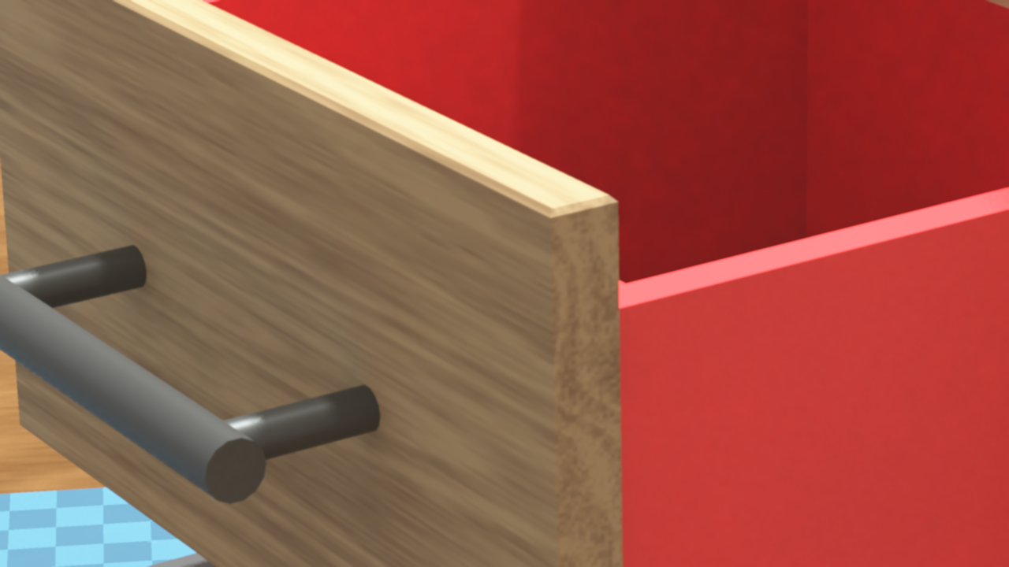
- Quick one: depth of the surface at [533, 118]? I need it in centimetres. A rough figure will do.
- Roughly 78 centimetres
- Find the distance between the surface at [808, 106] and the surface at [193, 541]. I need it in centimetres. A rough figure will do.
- Roughly 20 centimetres
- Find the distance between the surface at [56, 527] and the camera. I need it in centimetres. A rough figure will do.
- Roughly 102 centimetres
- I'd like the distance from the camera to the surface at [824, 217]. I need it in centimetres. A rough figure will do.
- Roughly 82 centimetres
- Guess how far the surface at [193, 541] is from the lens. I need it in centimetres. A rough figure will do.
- Roughly 69 centimetres
